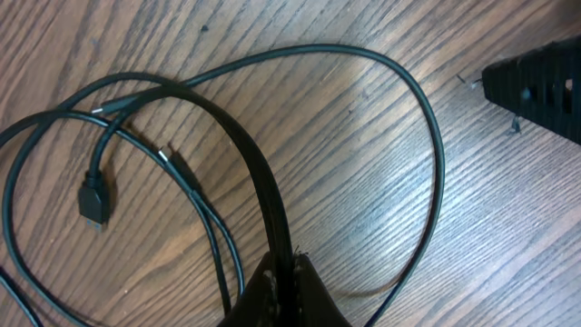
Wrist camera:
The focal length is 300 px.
- Depth of pixel (x=13, y=190) from the viewer? In millimetres, please. Tell me briefly.
- The camera is 185 millimeters from pixel (x=13, y=190).
- Work out how far pixel (x=349, y=113) is from pixel (x=13, y=190). In millimetres, please. Tell me briefly.
- Somewhere around 214 millimeters.
- does the camera sit more than 100 millimeters from pixel (x=349, y=113)
- Yes
- What is the Euclidean distance between pixel (x=360, y=231) and pixel (x=19, y=159)? In millimetres, please. Tell me briefly.
- Close to 213 millimeters.
- What is the depth value of pixel (x=221, y=177)? In millimetres, please. Tell me briefly.
- Somewhere near 178 millimeters.
